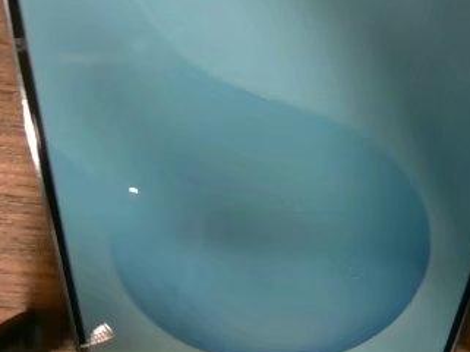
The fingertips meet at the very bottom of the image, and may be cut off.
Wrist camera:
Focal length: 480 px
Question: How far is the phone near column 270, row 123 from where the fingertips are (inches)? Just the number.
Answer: 1.8

